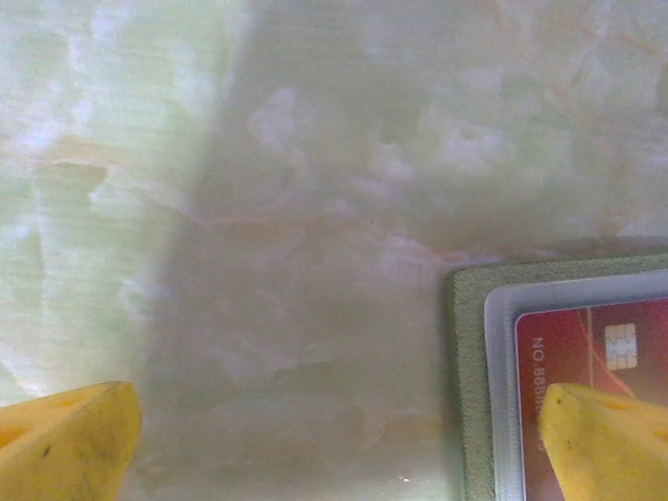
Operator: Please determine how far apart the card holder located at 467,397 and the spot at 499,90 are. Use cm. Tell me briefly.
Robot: Just about 8.0 cm.
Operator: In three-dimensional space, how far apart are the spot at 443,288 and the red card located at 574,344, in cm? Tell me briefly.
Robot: Best guess: 3.3 cm.
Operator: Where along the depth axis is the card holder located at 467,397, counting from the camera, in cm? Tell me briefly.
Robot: I'd estimate 10.5 cm.
